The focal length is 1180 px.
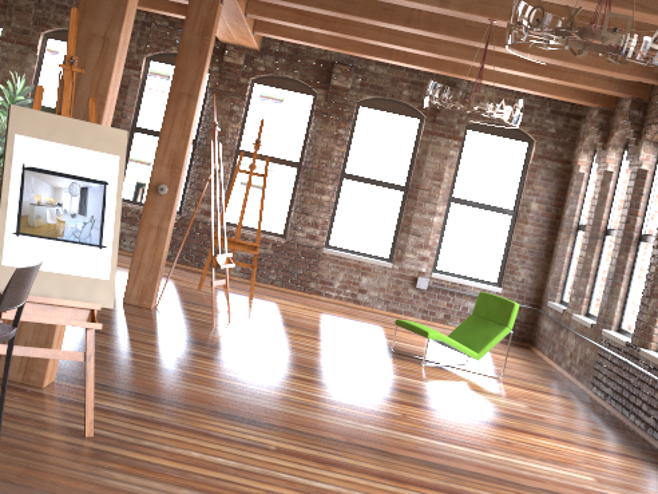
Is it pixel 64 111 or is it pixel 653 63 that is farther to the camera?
pixel 64 111

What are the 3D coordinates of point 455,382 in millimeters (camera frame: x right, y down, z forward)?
(1158, 1243, 11152)

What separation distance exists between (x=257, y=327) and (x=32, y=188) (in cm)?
604

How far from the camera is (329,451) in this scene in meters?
7.00

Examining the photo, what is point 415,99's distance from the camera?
15915 mm

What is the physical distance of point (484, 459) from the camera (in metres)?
7.87

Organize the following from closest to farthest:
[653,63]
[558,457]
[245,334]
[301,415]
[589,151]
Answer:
[653,63] < [301,415] < [558,457] < [245,334] < [589,151]

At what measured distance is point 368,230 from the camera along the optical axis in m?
16.2

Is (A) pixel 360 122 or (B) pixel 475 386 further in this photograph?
(A) pixel 360 122

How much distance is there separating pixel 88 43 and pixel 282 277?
31.2 feet

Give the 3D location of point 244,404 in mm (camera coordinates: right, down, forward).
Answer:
(-558, 1027, 7768)

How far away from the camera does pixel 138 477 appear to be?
5.51m

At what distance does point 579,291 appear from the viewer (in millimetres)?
14163

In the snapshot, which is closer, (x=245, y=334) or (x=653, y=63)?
(x=653, y=63)

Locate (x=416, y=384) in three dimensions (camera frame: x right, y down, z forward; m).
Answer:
(0.75, 1.19, 10.42)

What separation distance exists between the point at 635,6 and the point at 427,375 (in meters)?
6.52

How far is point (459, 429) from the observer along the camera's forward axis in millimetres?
8767

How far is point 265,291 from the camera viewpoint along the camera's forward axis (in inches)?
610

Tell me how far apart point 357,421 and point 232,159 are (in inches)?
330

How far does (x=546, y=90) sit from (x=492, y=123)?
4216mm

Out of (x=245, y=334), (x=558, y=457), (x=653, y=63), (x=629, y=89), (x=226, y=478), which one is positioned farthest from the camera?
(x=629, y=89)

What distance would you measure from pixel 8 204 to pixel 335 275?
10.5 metres

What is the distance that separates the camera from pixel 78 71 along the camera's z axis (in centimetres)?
608
